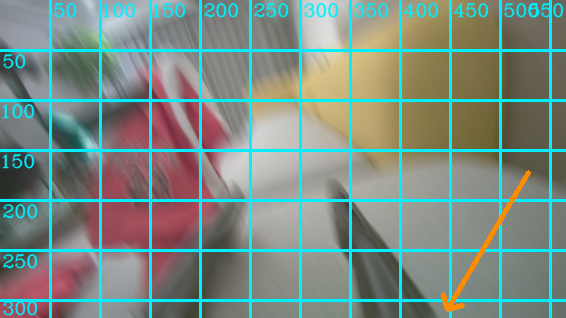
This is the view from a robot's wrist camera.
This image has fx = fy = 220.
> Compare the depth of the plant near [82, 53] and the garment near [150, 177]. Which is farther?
The plant.
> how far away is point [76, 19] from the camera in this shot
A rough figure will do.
Roughly 280 cm.
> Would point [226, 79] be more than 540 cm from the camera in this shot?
No.
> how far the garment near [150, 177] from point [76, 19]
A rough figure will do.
Roughly 432 cm.
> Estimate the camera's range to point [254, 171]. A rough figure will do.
Roughly 73 cm.
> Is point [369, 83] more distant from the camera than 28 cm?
Yes.
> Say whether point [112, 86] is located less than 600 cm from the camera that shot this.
Yes.
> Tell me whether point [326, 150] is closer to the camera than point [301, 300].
No.
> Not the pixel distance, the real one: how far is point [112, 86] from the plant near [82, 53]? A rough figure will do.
Roughly 93 cm.
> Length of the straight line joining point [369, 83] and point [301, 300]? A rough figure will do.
Roughly 59 cm.
